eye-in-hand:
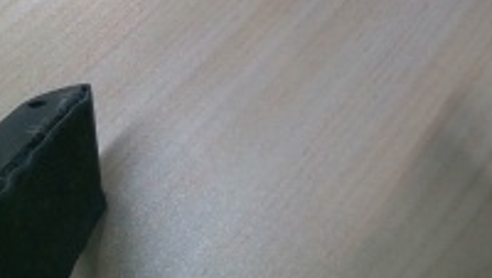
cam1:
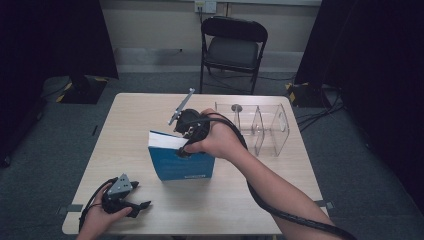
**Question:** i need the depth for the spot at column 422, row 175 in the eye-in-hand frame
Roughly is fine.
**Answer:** Approximately 11 cm.

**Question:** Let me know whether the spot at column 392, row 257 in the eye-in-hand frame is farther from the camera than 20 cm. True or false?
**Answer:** False

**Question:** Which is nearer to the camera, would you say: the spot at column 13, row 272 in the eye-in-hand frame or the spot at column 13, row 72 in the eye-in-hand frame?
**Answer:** Looks like the spot at column 13, row 272 in the eye-in-hand frame.

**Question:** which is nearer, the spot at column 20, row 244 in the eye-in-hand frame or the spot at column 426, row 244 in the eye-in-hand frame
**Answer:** That would be the spot at column 20, row 244 in the eye-in-hand frame.

